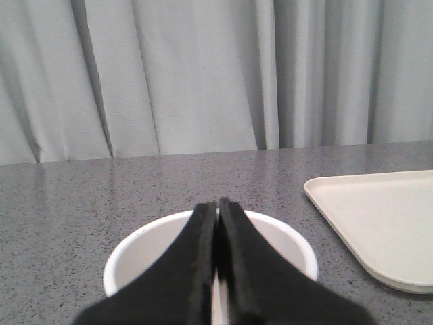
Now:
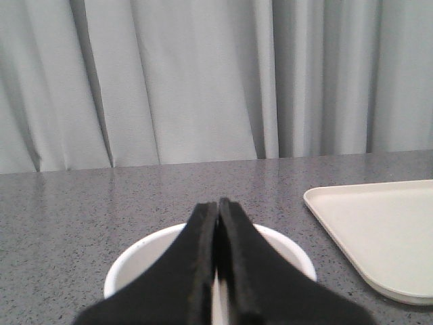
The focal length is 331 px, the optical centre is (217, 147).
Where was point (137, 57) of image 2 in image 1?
[137, 47]
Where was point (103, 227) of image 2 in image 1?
[104, 217]
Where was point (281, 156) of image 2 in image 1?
[281, 147]
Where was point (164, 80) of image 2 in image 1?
[163, 70]
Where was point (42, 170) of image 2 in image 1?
[42, 161]
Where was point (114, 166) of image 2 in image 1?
[114, 157]
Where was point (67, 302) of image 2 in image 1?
[68, 290]
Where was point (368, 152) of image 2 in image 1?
[369, 142]
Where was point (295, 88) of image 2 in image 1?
[296, 78]
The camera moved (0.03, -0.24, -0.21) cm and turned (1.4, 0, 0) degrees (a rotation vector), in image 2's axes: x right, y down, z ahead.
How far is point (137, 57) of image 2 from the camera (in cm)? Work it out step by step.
Match in image 1: (137, 47)
Lens distortion: small
Without the rotation = (137, 47) rotated by (-1.4, 0, 0) degrees = (138, 56)
Shift in x = 138 - 137 = 1 px, too small to triangulate
Depth by eye ~ 58.4 cm
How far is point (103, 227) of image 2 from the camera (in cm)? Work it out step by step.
Match in image 1: (104, 217)
Lens distortion: small
Without the rotation = (104, 217) rotated by (-1.4, 0, 0) degrees = (103, 225)
Shift in y = 225 - 227 = -2 px, too small to triangulate
Depth by eye ~ 39.4 cm
